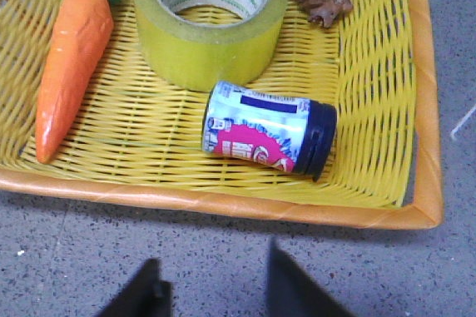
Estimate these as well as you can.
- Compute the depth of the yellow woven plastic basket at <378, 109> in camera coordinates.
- About 26.9 centimeters from the camera.
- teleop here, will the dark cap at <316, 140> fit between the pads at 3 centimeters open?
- Yes.
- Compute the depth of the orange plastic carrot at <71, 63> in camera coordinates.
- The orange plastic carrot at <71, 63> sits about 28.7 centimeters away.
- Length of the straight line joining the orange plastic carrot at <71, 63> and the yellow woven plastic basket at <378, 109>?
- Best guess: 21.0 centimeters.
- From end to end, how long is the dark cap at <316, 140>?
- Around 4.4 centimeters, longest side.
